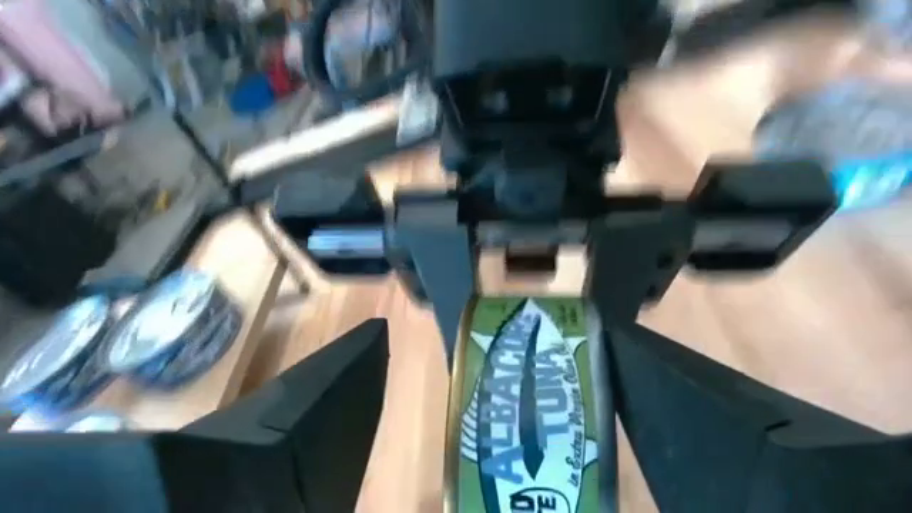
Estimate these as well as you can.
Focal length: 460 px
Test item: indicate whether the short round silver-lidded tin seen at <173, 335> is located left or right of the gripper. left
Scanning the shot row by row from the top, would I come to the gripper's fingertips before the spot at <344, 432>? Yes.
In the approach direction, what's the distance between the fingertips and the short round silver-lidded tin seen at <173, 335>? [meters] Estimated 0.162 m.
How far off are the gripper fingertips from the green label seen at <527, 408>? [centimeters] Approximately 1.8 cm.
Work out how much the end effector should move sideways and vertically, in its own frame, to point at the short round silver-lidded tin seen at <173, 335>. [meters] Move 0.194 m to the left and 0.090 m down.
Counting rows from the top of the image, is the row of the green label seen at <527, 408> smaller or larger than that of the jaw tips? The row number is larger for the green label seen at <527, 408>.
